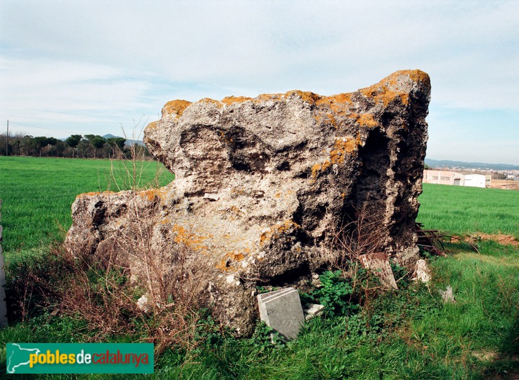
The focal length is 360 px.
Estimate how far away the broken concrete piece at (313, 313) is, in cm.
439.5
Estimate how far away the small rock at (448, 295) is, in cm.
527.7
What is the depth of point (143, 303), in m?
4.488
